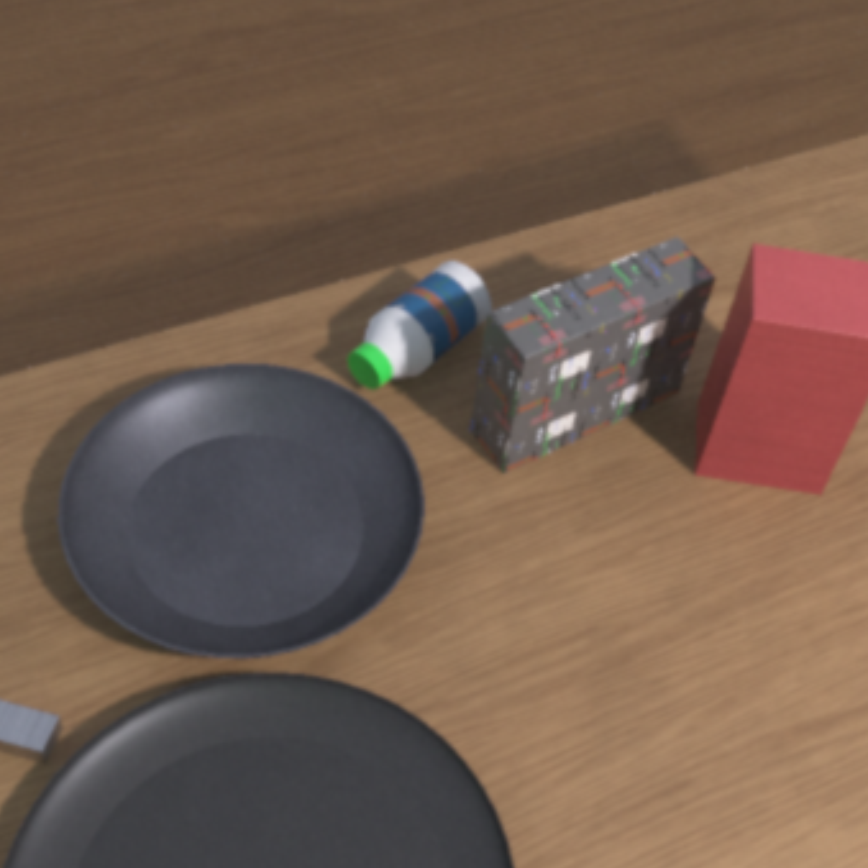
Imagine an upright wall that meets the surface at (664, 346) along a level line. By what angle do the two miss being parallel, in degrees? about 0 degrees
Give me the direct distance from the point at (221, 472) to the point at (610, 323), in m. about 0.27 m
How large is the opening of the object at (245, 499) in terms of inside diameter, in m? about 0.22 m
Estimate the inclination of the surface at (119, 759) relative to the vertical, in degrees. about 68 degrees
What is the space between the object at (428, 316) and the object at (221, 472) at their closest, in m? about 0.02 m
